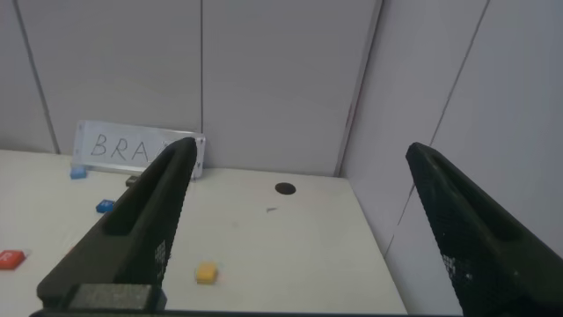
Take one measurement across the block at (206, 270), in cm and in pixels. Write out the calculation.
Real span ≈ 4.0 cm
Edge pixels: (206, 261), (206, 283)
Apparent span = 283 - 261 = 22 px
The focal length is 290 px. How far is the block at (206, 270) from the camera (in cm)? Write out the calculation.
Distance from the camera = focal length × real span / apparent span = 290 × 4.0 / 22 = 52.7 cm
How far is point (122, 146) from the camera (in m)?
0.77
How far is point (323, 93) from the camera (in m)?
0.77
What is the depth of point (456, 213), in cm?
9.0
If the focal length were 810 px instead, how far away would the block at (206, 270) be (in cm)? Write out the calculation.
Distance from the camera = focal length × real span / apparent span = 810 × 4.0 / 22 = 147.3 cm
